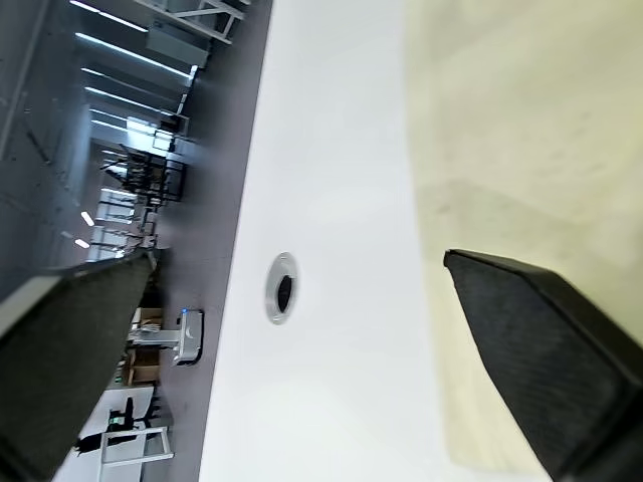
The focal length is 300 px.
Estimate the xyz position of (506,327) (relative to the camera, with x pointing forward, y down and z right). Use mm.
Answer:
(68, 17, 42)

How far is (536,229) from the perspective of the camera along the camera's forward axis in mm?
100

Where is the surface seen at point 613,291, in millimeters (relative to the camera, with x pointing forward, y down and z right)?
(80, 11, 79)

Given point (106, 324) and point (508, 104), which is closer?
point (106, 324)

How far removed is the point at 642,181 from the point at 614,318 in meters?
0.037

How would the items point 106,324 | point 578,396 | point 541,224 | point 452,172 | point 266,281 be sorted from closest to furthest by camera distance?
point 578,396 < point 106,324 < point 541,224 < point 452,172 < point 266,281

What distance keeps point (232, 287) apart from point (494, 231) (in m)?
0.337

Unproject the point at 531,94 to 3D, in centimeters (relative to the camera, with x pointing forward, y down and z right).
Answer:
(10.9, -5.7, 7.7)

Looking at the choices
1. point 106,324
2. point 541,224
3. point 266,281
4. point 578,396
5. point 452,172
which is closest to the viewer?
point 578,396

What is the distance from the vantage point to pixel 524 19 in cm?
11.3

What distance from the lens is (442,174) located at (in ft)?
0.465

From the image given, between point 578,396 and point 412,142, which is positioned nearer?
point 578,396

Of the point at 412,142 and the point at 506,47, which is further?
the point at 412,142

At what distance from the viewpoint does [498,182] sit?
0.377ft

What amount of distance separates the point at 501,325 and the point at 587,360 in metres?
0.022

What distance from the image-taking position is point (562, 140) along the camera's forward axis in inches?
3.88

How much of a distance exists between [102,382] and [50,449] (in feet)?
0.061

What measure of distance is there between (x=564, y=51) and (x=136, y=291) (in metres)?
0.157

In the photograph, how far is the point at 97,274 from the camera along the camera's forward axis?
7.0 centimetres

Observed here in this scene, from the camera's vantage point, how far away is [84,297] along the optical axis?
2.59 inches

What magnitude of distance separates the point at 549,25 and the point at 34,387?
17.4 centimetres

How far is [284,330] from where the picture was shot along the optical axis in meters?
0.249

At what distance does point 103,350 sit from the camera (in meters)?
0.072
